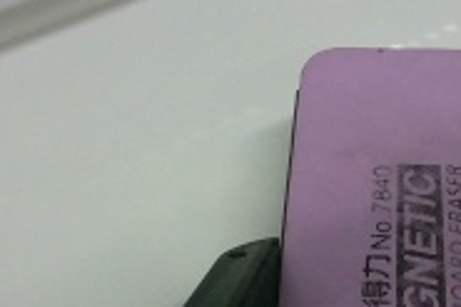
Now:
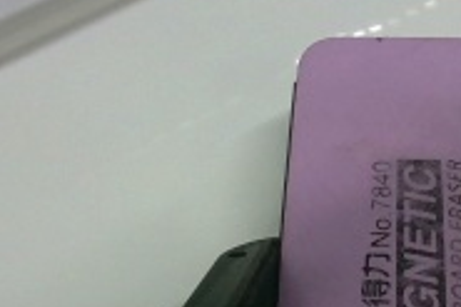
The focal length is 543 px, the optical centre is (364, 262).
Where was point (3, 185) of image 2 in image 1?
[171, 89]
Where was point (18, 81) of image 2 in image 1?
[180, 2]
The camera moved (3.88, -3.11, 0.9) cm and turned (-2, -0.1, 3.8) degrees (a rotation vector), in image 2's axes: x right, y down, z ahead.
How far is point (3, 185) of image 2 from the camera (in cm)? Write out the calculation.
Match in image 1: (171, 89)
Lens distortion: small
Without the rotation = (171, 89) rotated by (2, 0.1, -3.8) degrees = (158, 81)
Parallax in x = 158 − 3 = 155 px
Pixels from centre = 158 − 364 = -206 px
Depth = (focal length × move right − pixels from centre × move ahead) / parallax = (543 × 3.88 − (-206) × 0.9) / 155 = (2106.84 − (-185.4)) / 155 = 2292.24 / 155 = 14.8 cm
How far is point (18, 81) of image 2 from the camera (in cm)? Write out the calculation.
Match in image 1: (180, 2)
Lens distortion: small
Without the rotation = (180, 2) rotated by (2, 0.1, -3.8) degrees = (160, -8)
Parallax in x = 160 − 18 = 142 px
Pixels from centre = 160 − 364 = -204 px
Depth = (focal length × move right − pixels from centre × move ahead) / parallax = (543 × 3.88 − (-204) × 0.9) / 142 = (2106.84 − (-183.6)) / 142 = 2290.44 / 142 = 16.1 cm
